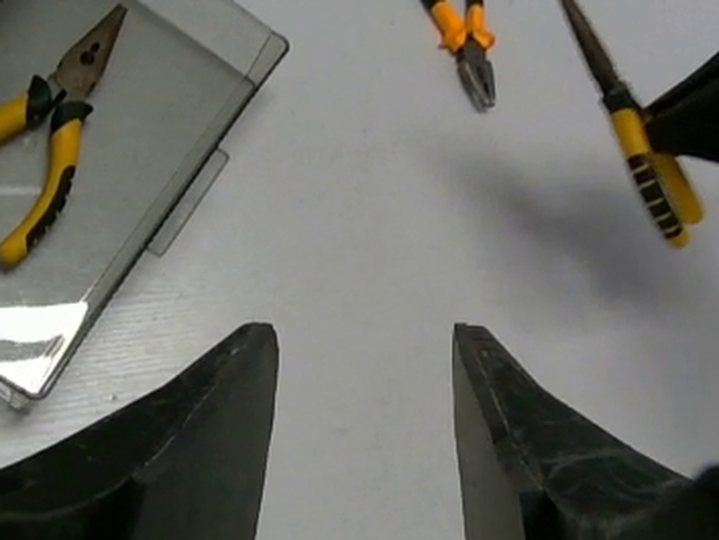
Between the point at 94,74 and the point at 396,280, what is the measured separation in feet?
0.694

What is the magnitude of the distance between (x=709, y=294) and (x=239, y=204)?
39.2 cm

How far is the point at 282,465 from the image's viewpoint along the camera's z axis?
433 mm

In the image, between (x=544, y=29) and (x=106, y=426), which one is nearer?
(x=106, y=426)

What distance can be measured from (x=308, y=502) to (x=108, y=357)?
0.426 ft

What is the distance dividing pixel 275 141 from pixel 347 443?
186mm

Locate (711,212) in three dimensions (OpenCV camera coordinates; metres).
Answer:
(0.299, -0.048, 0.665)

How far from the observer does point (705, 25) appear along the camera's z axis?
749mm

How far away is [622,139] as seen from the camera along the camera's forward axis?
1.466 feet

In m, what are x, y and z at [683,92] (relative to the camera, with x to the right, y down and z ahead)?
(0.183, -0.100, 0.440)

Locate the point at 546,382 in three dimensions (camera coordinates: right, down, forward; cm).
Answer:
(12.5, 7.4, 53.0)

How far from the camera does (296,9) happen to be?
1.744ft

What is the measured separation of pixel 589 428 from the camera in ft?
0.310

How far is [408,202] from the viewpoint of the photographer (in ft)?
1.718

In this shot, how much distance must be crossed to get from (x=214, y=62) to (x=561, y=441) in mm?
441

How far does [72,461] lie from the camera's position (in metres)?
0.084

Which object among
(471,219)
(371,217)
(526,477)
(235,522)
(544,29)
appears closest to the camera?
(526,477)

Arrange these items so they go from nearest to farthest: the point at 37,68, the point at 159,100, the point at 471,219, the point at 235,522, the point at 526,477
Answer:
the point at 526,477 < the point at 235,522 < the point at 37,68 < the point at 159,100 < the point at 471,219

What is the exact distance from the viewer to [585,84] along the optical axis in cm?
64.1

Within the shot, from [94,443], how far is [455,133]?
1.622 ft

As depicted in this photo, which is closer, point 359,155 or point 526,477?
point 526,477

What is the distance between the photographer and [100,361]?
0.408 meters

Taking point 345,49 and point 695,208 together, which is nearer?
point 695,208
